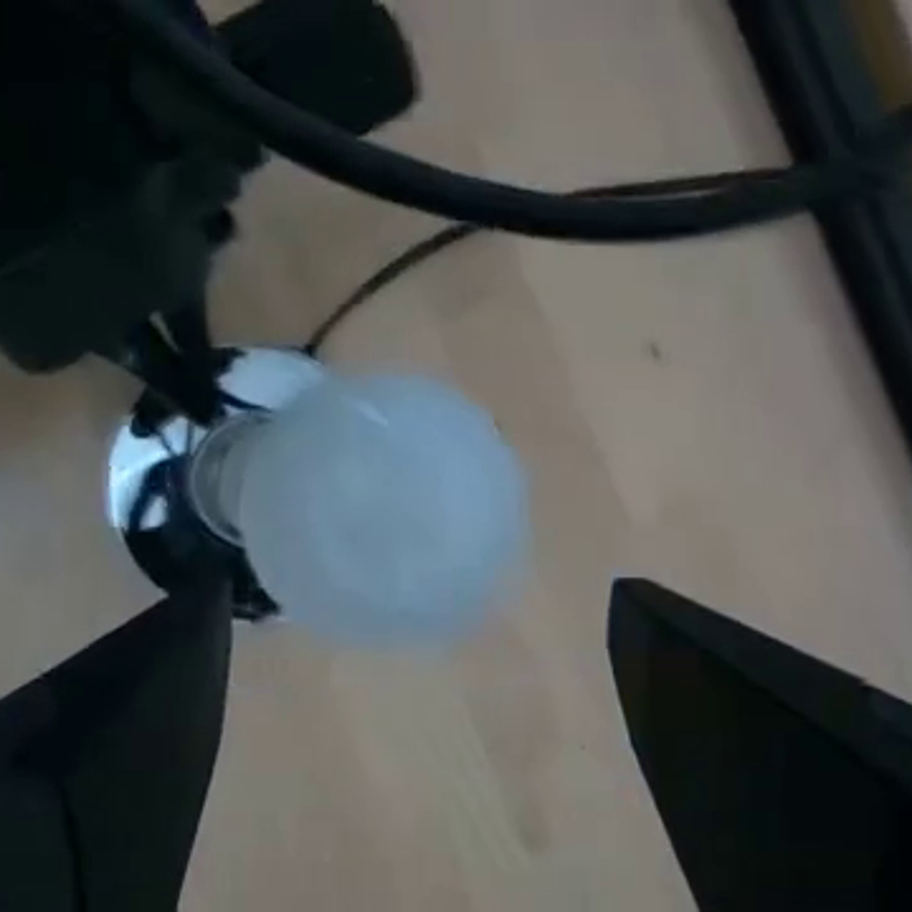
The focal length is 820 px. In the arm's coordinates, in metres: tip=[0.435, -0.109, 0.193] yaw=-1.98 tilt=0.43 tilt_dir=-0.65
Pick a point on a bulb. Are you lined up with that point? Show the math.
Bulb: pixel (373, 497)
Where the gripper would land: (365, 571)
Gap right in the picture ≈ 0.002 m
Gap up in the picture ≈ 0.014 m
Picture right, in the arm's axes = (cos(yaw), sin(yaw)) = (cos(-1.98), sin(-1.98)) = (-0.398, -0.917)
Picture up, in the arm's axes = (-sin(yaw), cos(yaw)) = (0.917, -0.398)
Move = gap right · picture right + gap up · picture up = 0.002 · (-0.398, -0.917) + 0.014 · (0.917, -0.398) = (0.012, -0.007) m
Goal = tip + move = (0.435, -0.109) + (0.012, -0.007) = (0.447, -0.116) m
Length of the move = √(0.012² + (-0.007)²) = 0.014 m
Lined up (within 0.02 m)? 0.014 < 0.02, so yes
